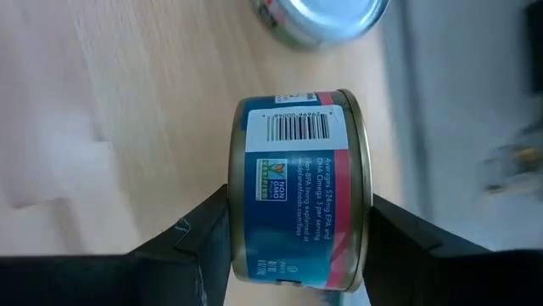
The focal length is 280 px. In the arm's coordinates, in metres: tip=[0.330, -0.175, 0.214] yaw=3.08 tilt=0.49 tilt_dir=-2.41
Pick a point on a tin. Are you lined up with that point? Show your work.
Tin: pixel (300, 192)
Spot straight below the gripper: (296, 199)
Offset right in the image ≈ -0.009 m
Offset up in the image ≈ 0.006 m
Image right, in the arm's axes = (cos(yaw), sin(yaw)) = (cos(3.08), sin(3.08)) = (-0.998, 0.062)
Image up, in the arm's axes = (-sin(yaw), cos(yaw)) = (-0.062, -0.998)
Move = offset right × image right + offset up × image up = -0.009 × (-0.998, 0.062) + 0.006 × (-0.062, -0.998) = (0.009, -0.007) m
Target = tip + move = (0.330, -0.175) + (0.009, -0.007) = (0.339, -0.182) m
Distance to move = √(0.009² + (-0.007)²) = 0.011 m
Lined up (within 0.02 m)? 0.011 < 0.02, so yes
